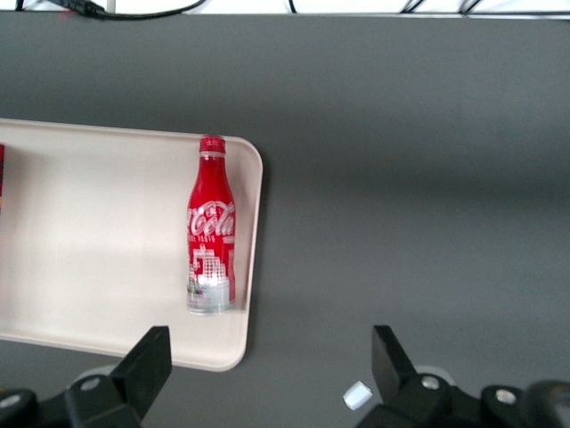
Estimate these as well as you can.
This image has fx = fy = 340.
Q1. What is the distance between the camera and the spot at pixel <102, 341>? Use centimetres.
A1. 41.1 cm

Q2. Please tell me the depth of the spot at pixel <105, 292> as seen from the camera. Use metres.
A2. 0.412 m

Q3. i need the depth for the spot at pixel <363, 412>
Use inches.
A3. 15.3 in

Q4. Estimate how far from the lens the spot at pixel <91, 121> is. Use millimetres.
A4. 419 mm

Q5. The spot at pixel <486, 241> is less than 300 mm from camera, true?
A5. no

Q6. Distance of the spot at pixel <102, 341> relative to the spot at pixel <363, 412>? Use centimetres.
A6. 31.9 cm

